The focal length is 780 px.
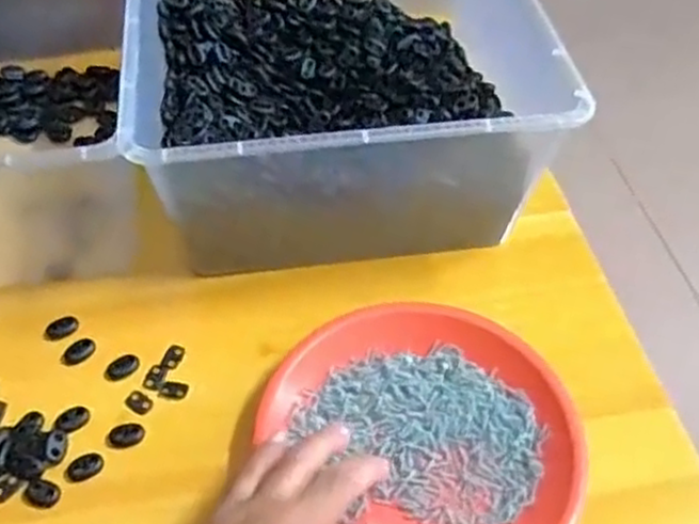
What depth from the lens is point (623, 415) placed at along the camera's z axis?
527mm

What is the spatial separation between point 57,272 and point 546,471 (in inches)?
15.11

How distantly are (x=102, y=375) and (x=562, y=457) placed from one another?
0.997 feet

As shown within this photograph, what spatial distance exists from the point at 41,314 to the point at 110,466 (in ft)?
0.459

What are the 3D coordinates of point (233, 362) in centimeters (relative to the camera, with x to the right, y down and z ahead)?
(-8.0, 6.9, 53.9)

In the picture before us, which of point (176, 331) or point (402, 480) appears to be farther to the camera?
point (176, 331)

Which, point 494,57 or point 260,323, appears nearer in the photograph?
point 260,323

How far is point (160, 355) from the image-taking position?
1.784 ft

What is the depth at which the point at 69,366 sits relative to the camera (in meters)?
0.534

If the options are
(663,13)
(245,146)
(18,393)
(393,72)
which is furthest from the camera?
(663,13)

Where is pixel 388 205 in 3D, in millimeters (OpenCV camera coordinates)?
(29, -42, 580)

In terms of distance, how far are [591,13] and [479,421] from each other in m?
1.791

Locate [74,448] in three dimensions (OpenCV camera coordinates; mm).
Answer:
(-175, 118, 494)

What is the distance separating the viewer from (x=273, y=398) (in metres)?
0.499

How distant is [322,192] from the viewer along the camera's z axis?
556 mm

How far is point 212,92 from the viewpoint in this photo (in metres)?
0.646

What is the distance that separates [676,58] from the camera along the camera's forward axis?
7.015ft

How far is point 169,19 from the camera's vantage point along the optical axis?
0.659 metres

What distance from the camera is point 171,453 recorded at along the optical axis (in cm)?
49.4

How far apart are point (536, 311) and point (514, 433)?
0.107 metres

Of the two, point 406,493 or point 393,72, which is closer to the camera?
point 406,493

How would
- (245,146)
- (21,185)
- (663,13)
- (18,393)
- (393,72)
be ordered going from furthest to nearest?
(663,13) > (393,72) > (21,185) > (18,393) > (245,146)

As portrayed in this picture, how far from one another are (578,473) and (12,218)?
445 mm
